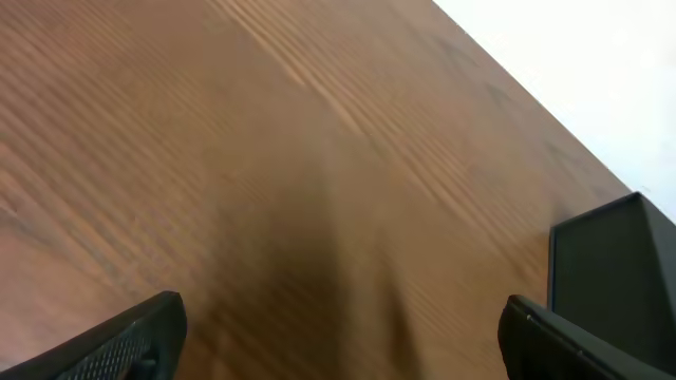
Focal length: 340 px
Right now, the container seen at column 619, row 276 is 26.1 centimeters from the gripper tips.
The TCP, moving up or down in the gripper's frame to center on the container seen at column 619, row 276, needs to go 9.5 centimeters down.
